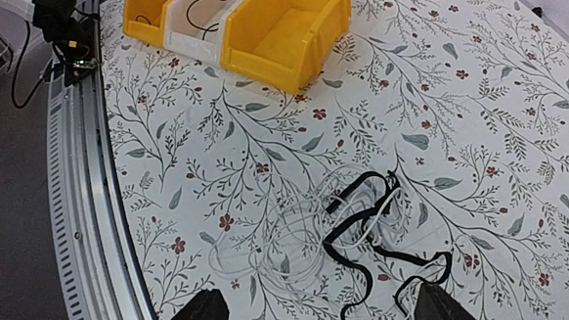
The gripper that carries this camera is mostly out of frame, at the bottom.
<question>How far do I shift left or right to line up with the table cover seen at (448,88) (centimeters)? Reply in plain English.</question>
<answer>Laterally, the table cover seen at (448,88) lies away from the gripper tips by 17.4 cm right.</answer>
<question>To get my fingers lined up with the yellow bin seen at (284,29), which way and how far do I move sideways (centimeters)? Reply in plain English.</question>
<answer>Seen from the wrist camera, the yellow bin seen at (284,29) is offset from the fingertips by 4.5 cm left.</answer>
<question>If the gripper moves 19 cm in the direction it points, is it still short of the yellow bin seen at (284,29), or not?</question>
<answer>Yes</answer>
<question>if the hand moves 60 cm straight ahead, does it still fall short of the table cover seen at (448,88)</question>
<answer>No</answer>
